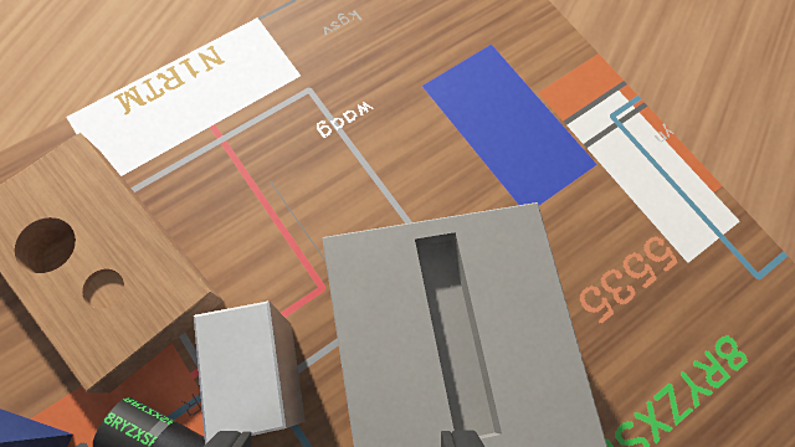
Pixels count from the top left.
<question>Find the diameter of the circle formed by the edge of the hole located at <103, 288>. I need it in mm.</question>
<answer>16</answer>
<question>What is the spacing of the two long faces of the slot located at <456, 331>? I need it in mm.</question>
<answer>15</answer>
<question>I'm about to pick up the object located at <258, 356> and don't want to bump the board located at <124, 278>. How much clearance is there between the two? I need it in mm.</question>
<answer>15</answer>
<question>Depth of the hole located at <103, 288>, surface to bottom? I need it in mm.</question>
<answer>3</answer>
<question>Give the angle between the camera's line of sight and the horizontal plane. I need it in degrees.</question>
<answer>71</answer>
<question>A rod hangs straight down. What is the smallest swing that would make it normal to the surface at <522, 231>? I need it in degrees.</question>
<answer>0</answer>
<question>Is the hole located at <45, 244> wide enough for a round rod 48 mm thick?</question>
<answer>nope</answer>
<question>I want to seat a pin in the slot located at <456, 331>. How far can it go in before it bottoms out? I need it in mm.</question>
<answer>10</answer>
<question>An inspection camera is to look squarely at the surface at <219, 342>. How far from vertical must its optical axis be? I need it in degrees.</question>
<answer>0</answer>
